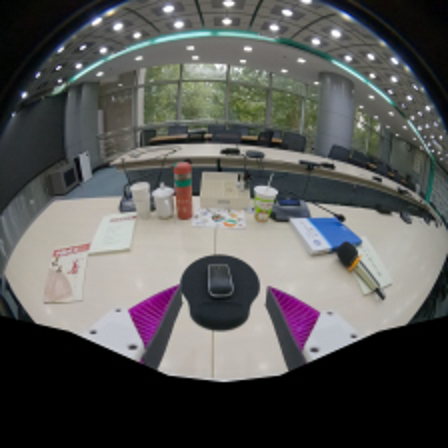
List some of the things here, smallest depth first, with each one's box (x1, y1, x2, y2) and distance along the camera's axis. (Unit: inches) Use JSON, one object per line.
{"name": "black mouse pad", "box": [180, 256, 260, 330], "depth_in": 14.1}
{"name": "black microphone", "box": [336, 242, 386, 300], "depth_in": 18.5}
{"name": "white notebook", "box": [90, 212, 136, 254], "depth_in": 23.2}
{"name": "red thermos bottle", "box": [174, 162, 192, 220], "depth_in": 23.7}
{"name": "blue book", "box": [290, 218, 362, 254], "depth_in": 23.9}
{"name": "white paper cup", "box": [130, 182, 150, 200], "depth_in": 24.6}
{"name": "white paper cup", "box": [254, 186, 278, 222], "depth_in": 24.9}
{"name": "white lidded mug", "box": [152, 182, 174, 218], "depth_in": 25.2}
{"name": "white paper cup", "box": [134, 198, 150, 220], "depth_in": 26.2}
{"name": "colorful sticker sheet", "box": [192, 208, 246, 228], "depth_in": 28.6}
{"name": "beige box", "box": [200, 172, 250, 210], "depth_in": 31.5}

